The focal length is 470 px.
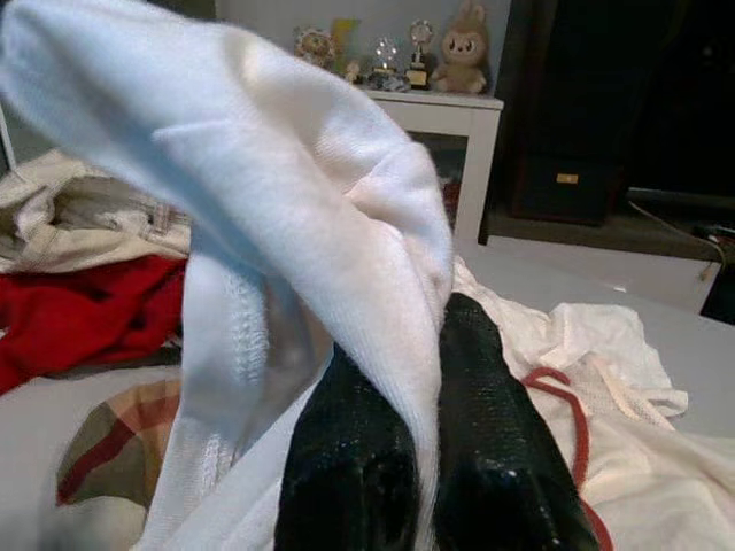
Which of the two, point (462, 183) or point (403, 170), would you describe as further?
point (462, 183)

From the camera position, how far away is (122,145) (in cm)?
7.2

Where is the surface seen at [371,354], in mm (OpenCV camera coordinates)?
(0, 11, 60)

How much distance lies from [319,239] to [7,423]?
1.271 feet

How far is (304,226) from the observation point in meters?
0.062

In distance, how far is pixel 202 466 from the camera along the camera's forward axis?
11.0 cm

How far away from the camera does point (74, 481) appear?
267 millimetres

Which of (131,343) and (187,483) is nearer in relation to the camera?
(187,483)

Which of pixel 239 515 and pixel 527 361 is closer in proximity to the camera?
pixel 239 515

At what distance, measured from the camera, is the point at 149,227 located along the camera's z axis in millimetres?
481

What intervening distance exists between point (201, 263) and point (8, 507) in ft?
0.944

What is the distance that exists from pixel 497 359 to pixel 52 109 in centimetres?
8.0

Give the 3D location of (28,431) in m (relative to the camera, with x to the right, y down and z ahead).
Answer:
(-0.242, 0.113, 0.327)

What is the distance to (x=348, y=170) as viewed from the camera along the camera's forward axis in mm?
92

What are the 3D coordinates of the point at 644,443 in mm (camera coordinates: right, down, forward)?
(193, 120, 320)

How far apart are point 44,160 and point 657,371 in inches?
29.95

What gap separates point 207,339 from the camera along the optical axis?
0.096m

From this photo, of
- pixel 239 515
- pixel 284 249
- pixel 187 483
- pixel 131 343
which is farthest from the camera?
pixel 131 343

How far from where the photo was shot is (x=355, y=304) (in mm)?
61

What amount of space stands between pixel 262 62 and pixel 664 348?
22.11 inches

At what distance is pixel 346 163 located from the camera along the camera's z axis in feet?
0.299

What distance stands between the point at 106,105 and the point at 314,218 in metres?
0.037

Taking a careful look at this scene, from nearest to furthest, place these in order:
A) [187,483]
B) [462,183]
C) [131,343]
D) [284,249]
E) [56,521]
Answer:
[284,249] < [187,483] < [56,521] < [131,343] < [462,183]
